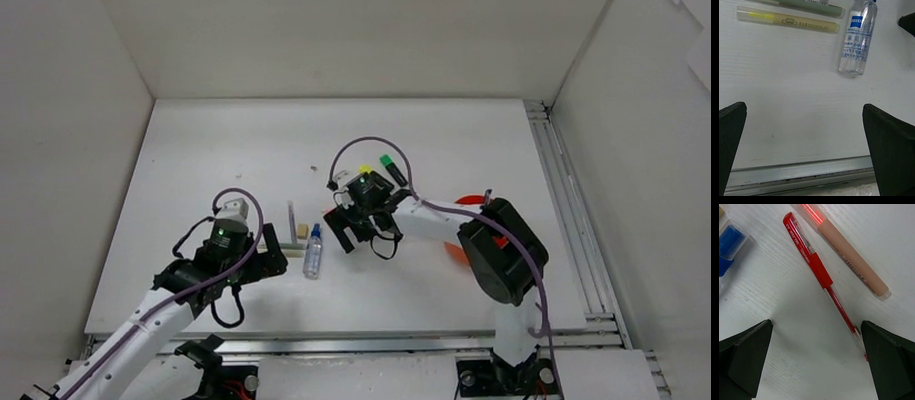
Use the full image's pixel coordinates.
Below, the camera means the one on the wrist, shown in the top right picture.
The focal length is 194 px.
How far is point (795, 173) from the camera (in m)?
0.27
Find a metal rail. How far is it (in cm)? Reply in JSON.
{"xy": [802, 172], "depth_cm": 27.1}
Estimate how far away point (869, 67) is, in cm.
26.9
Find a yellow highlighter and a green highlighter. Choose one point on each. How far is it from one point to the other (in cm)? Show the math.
Yellow highlighter: at (788, 20), depth ≈ 21.5 cm
Green highlighter: at (792, 3), depth ≈ 21.5 cm
Gap in the image plane ≈ 1.9 cm
Depth gap = 21.5 - 21.5 = 0.0 cm
Total distance = sqrt(gap in the image plane^2 + depth gap^2) = sqrt(1.9^2 + 0.0^2) = 1.9 cm
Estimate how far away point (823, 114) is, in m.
0.26
